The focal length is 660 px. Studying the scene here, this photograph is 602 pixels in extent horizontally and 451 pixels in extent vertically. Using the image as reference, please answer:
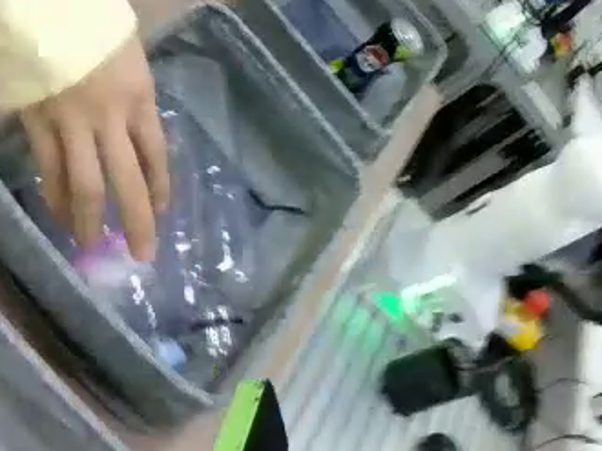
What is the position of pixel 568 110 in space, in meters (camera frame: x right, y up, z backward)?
(0.851, 0.369, -1.963)

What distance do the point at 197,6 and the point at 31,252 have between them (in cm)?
26.9

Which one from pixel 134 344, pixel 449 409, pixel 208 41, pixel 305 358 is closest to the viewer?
pixel 134 344

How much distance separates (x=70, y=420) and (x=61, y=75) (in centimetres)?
17.9

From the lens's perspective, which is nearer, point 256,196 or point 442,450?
point 256,196

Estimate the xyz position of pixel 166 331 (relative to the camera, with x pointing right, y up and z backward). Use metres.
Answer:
(-0.096, -0.075, -0.457)

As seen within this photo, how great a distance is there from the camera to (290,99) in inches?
22.27

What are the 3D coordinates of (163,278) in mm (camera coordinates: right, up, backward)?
(-103, -39, -484)

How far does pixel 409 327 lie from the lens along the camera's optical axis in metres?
0.918

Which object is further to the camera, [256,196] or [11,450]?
[256,196]

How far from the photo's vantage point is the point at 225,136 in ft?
1.914

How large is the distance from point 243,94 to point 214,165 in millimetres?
68

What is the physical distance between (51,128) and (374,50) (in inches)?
18.21

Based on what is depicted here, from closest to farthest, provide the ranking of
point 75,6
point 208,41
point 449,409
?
point 75,6, point 208,41, point 449,409

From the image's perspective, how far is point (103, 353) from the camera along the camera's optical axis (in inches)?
15.09

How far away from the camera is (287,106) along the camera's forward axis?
1.873ft

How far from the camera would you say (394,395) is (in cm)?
84.7

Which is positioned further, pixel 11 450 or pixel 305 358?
pixel 305 358

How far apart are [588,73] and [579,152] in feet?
6.329

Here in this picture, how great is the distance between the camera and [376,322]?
0.904 meters

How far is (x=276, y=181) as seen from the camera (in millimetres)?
600

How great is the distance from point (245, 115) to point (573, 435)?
72.6 cm

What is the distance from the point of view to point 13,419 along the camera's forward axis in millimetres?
356
